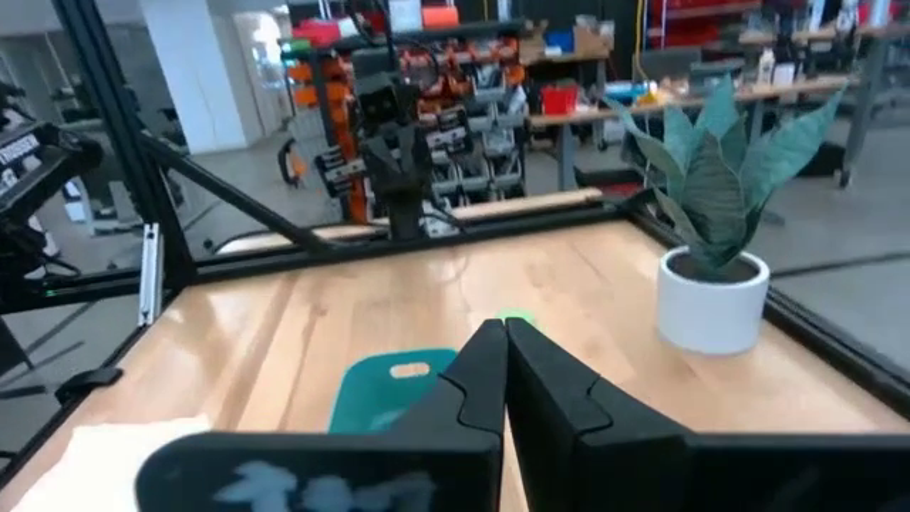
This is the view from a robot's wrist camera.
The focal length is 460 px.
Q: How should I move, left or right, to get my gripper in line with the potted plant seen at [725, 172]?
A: right
